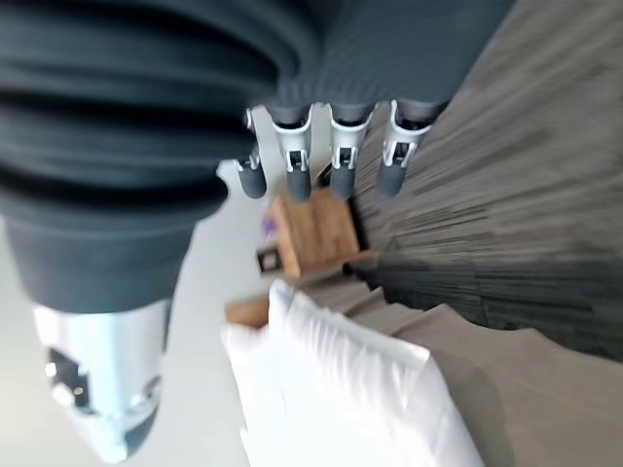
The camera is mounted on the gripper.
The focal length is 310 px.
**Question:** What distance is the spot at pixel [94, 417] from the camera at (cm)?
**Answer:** 15.3

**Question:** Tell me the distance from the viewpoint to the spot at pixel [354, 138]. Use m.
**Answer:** 0.133

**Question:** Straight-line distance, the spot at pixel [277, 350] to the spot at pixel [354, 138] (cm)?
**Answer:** 81.0

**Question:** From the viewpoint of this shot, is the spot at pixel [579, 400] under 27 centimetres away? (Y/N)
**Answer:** N

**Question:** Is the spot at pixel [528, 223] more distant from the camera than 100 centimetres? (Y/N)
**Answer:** N

